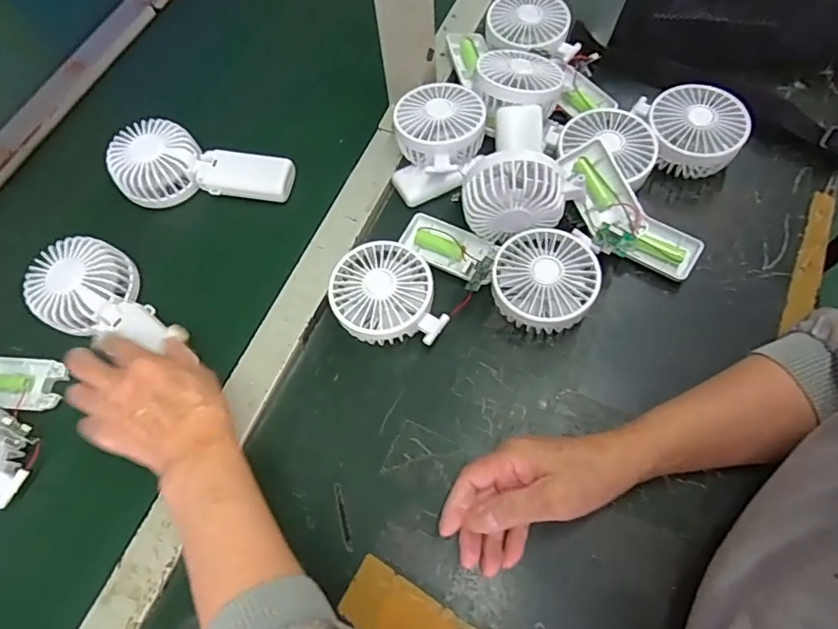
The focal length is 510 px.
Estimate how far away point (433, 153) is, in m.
0.48
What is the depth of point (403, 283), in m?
0.43
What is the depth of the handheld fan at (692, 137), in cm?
48.7
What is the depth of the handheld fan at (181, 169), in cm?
51.4
